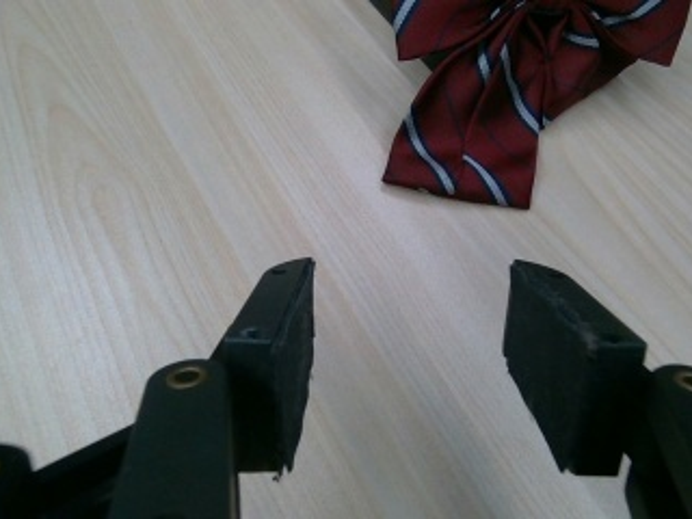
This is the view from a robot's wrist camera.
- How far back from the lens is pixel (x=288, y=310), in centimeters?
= 8.2
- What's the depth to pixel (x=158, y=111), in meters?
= 0.215
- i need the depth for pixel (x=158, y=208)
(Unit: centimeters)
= 19.5
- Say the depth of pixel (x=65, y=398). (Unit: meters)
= 0.165
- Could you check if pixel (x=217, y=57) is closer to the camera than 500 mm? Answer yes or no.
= yes
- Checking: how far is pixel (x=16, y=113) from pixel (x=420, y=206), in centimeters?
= 18.4
